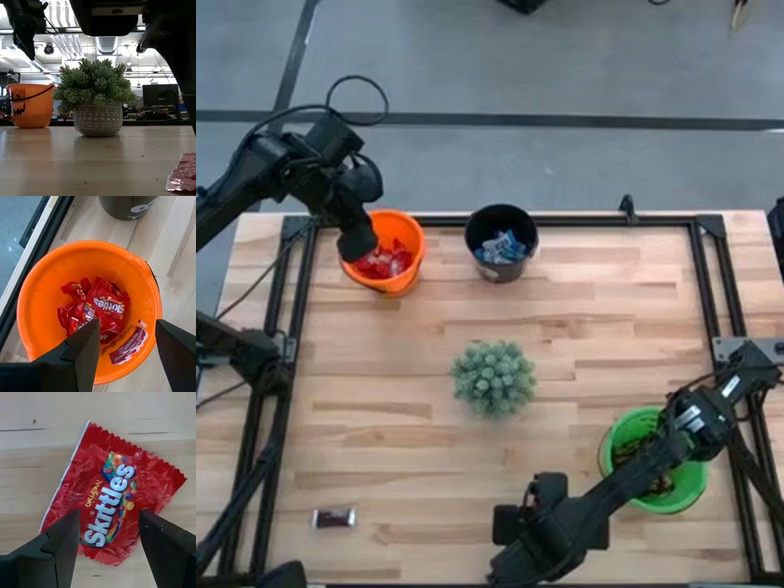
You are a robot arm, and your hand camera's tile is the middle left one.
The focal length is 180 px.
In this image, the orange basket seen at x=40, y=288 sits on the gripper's left.
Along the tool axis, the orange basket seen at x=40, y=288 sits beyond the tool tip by 11.5 cm.
